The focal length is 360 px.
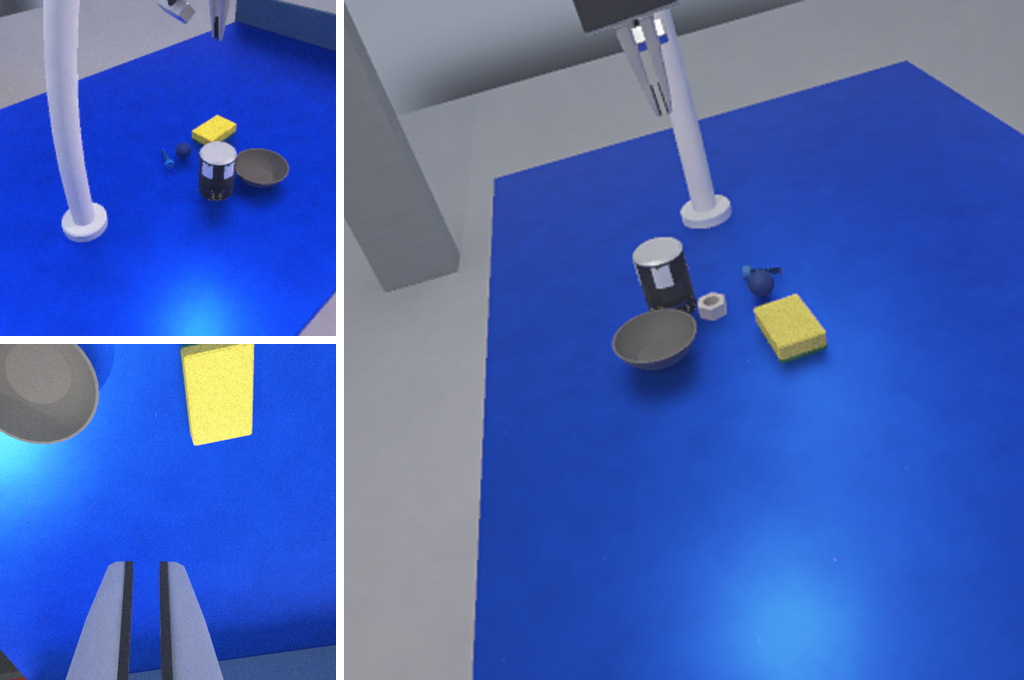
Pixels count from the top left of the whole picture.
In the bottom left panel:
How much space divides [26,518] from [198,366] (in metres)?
0.307

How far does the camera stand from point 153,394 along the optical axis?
39.6 cm

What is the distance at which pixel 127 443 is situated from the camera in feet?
1.425

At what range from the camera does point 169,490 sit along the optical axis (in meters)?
0.495

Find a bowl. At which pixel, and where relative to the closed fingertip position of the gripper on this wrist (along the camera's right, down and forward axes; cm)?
(32,389), offset (-13.4, -14.2, 27.0)

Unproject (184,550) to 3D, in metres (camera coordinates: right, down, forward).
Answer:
(0.025, 0.062, 0.587)

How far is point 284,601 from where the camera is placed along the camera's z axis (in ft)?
2.418

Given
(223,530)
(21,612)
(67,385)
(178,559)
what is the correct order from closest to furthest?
(67,385)
(223,530)
(178,559)
(21,612)

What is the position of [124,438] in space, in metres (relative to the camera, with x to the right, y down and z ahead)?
(-0.052, -0.087, 0.429)

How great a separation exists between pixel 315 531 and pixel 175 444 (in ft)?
0.966

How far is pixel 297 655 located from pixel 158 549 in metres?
0.547

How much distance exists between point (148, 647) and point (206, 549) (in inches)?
13.42

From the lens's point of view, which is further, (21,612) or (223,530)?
(21,612)

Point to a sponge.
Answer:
(218, 390)

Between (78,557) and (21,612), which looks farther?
(21,612)

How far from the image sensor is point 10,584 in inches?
23.41

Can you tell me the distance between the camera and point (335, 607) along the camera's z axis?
0.780 metres

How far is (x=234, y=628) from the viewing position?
2.597 ft

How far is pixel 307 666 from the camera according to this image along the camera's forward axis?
881 millimetres
